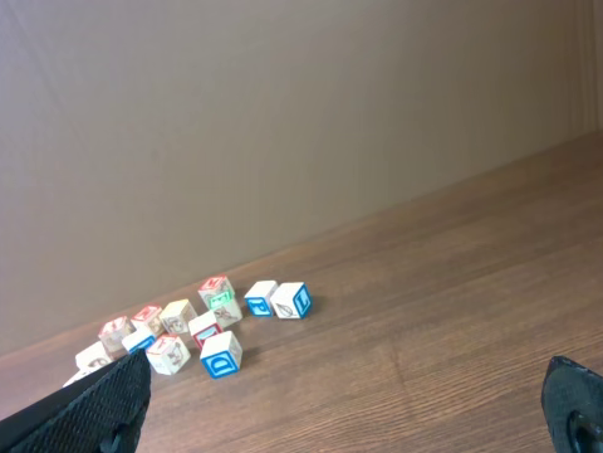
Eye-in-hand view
Question: Please estimate how far the red-faced cube seen at (204, 326) lies ahead of the gripper tips along its pointing axis. Give it in cm. Just the number.
Answer: 29

Question: What forward advance puts the fingertips level with the blue-edged cube seen at (220, 356) (cm)? Just the number.
Answer: 24

Question: Is the blue-edged cube seen at (220, 356) left or right of the robot hand?
Answer: left

Question: Does the red-faced cube seen at (204, 326) appear on the left or right relative to the tool tip?
Answer: left

